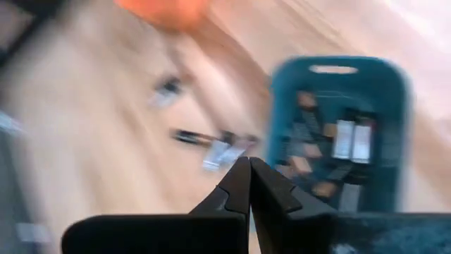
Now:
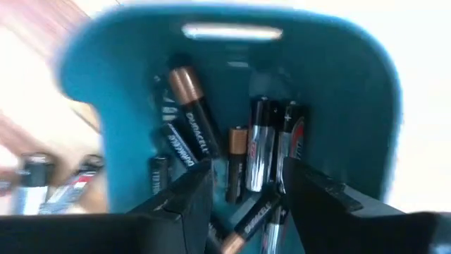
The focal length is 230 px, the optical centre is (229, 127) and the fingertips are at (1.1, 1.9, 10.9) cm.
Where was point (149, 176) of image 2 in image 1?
[281, 144]
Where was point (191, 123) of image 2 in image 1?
[307, 118]
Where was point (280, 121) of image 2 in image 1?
[356, 119]
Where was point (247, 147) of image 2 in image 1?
[334, 133]
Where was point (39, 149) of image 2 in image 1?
[226, 127]
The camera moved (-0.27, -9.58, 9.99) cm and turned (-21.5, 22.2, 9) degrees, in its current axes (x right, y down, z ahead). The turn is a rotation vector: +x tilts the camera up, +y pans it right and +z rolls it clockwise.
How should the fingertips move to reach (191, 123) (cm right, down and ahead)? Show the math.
Same point in image 1: (307, 118)
Lens distortion: small
With the camera's turn undone = (307, 118) rotated by (21.5, -22.2, -9) degrees = (208, 22)
Parallax in y = 22 - 123 = -101 px
Pixels from centre = 22 - 127 = -105 px
Depth = (focal length * move down - pixels from centre * move ahead) / parallax = (230 * (-9.58) - (-105) * 9.99) / (-101) = (-2203.4 - (-1048.95)) / (-101) = -1154.45 / (-101) = 11.4 cm
Right of the camera = (x - centre x) * depth / focal length = (191 - 229) * 11.4 / 230 = -1.9 cm
Down from the camera = (y - centre y) * depth / focal length = (123 - 127) * 11.4 / 230 = -0.2 cm
Offset = (right, down, depth) - fingertips = (-1.9, -0.2, 11.4) - (1.1, 1.9, 10.9) = (-3.0, -2.1, 0.5) cm
Would the fingertips close on that exact spot? maybe
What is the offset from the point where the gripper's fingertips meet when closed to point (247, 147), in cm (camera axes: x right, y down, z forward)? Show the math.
Same point in image 1: (334, 133)
Lens distortion: small
With the camera's turn undone = (334, 133) rotated by (21.5, -22.2, -9) degrees = (234, 37)
Parallax in y = 37 - 147 = -110 px
Pixels from centre = 37 - 127 = -90 px
Depth = (focal length * move down - pixels from centre * move ahead) / parallax = (230 * (-9.58) - (-90) * 9.99) / (-110) = (-2203.4 - (-899.1)) / (-110) = -1304.3 / (-110) = 11.9 cm
Right of the camera = (x - centre x) * depth / focal length = (247 - 229) * 11.9 / 230 = 0.9 cm
Down from the camera = (y - centre y) * depth / focal length = (147 - 127) * 11.9 / 230 = 1.0 cm
Offset = (right, down, depth) - fingertips = (0.9, 1.0, 11.9) - (1.1, 1.9, 10.9) = (-0.2, -0.9, 1.0) cm
Would the fingertips close on that exact spot? maybe
